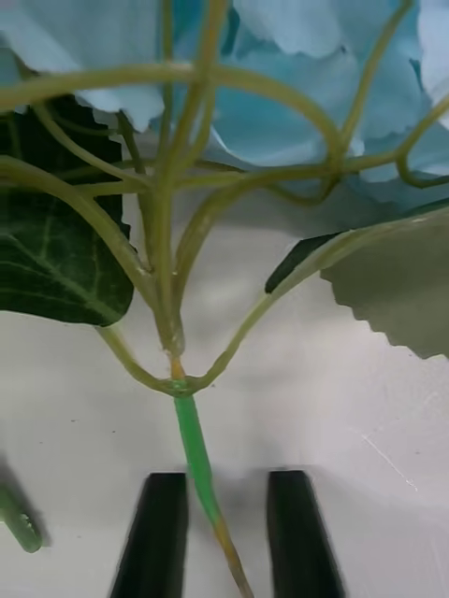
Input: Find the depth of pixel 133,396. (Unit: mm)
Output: Maybe 104mm.
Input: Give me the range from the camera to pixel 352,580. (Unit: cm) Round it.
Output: 11cm or so.
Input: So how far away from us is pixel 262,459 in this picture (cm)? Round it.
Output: It's about 10cm away.
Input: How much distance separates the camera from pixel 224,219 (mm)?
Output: 92mm or so.
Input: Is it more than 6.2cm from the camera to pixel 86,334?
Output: Yes.
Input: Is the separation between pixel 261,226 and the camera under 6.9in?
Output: Yes.
